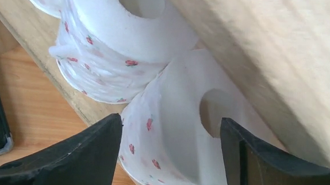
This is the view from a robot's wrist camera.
- tool tip to the white roll at 168,98, distance please
No need to be exact.
- The gap is 1 inch.
